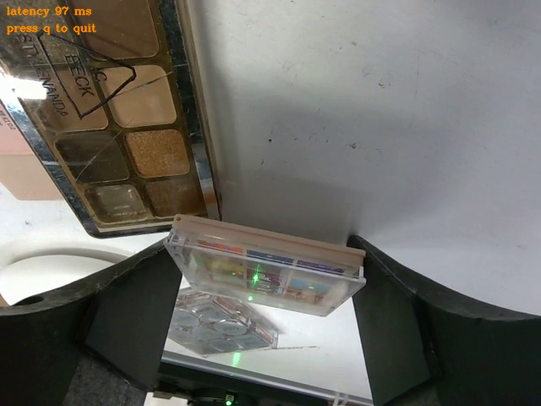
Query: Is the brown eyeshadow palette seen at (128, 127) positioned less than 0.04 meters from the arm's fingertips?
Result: no
